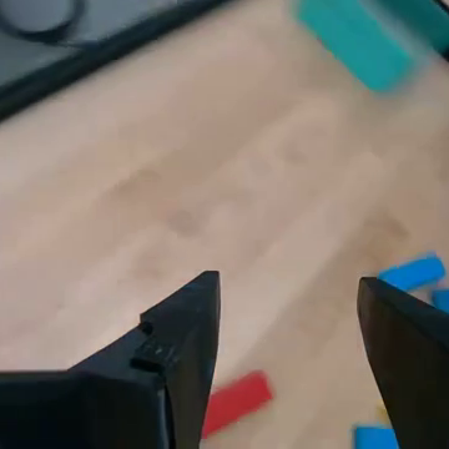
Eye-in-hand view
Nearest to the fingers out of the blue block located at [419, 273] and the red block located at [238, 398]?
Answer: the red block
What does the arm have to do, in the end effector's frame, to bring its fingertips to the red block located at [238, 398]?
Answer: 0.027 m to the left, 0.175 m down, 0.153 m forward
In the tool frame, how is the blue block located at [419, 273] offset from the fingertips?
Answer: 0.150 m to the right, 0.126 m down, 0.271 m forward
